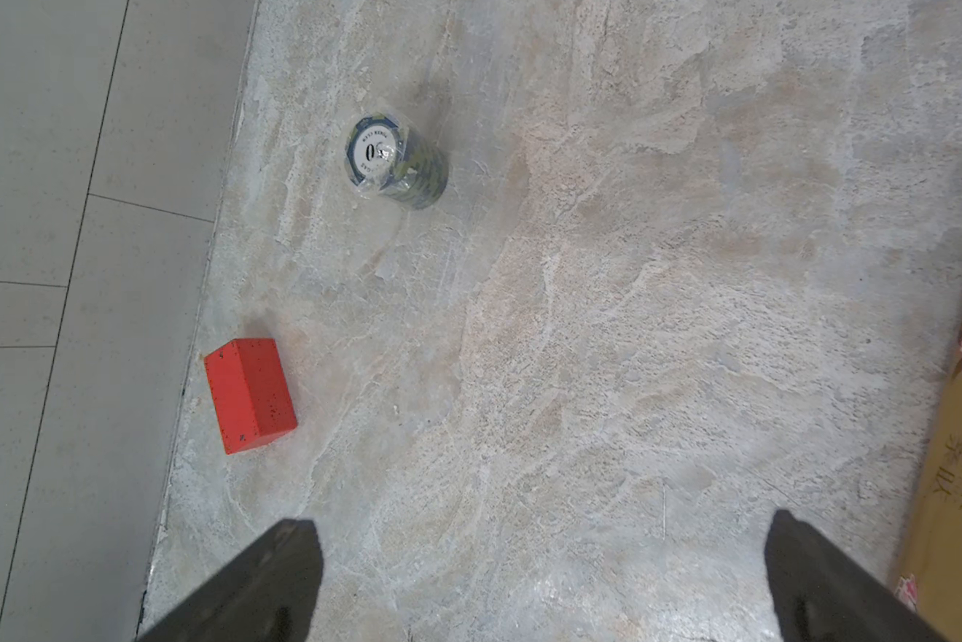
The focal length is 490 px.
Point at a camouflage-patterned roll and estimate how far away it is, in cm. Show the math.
Pixel: (396, 167)
Edges: (385, 195), (410, 126)
Size in the image = √((410 − 385)² + (195 − 126)²) = 73 px
Physical size ≈ 3.6 cm
Distance from the camera = focal length × physical size ÷ size in the image = 490 × 3.6 ÷ 73 = 24.2 cm
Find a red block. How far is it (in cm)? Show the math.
Pixel: (251, 395)
Edges: (235, 339), (262, 443)
Size in the image = √((262 − 235)² + (443 − 339)²) = 107 px
Physical size ≈ 5.9 cm
Distance from the camera = focal length × physical size ÷ size in the image = 490 × 5.9 ÷ 107 = 27.0 cm
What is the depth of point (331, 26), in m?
0.330
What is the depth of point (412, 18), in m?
0.309
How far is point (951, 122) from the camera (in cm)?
21.3
